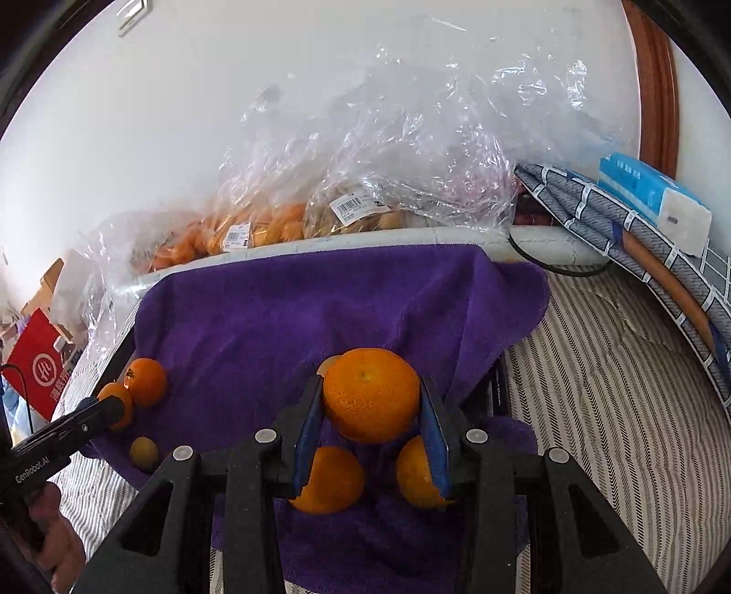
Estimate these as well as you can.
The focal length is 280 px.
What gripper opening do I need for the larger orange? In centimetres, please. Reply in plain English.
In reality, the larger orange is 3.7 cm wide.
From this vantage point, how far off is the larger orange? In centimetres, please. Reply in plain English.
The distance between the lens and the larger orange is 10.0 cm.
